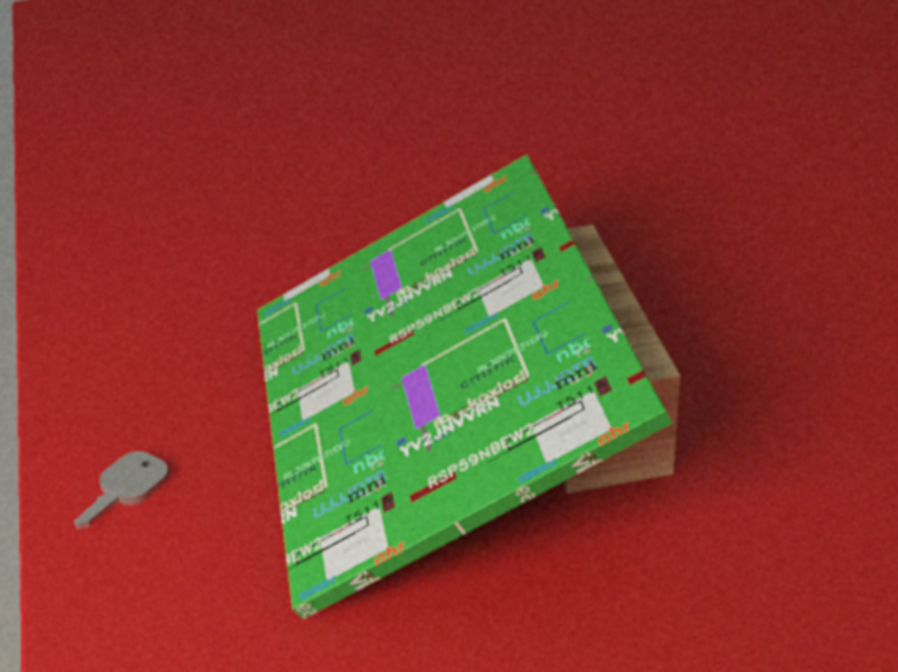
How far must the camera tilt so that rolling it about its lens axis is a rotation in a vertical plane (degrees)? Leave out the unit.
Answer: 37
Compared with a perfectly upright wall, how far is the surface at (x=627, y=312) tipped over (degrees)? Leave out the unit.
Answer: 90
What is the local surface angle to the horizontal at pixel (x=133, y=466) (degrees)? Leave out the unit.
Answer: 1
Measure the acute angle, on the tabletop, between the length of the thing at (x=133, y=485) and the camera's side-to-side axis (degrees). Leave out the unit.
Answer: 56
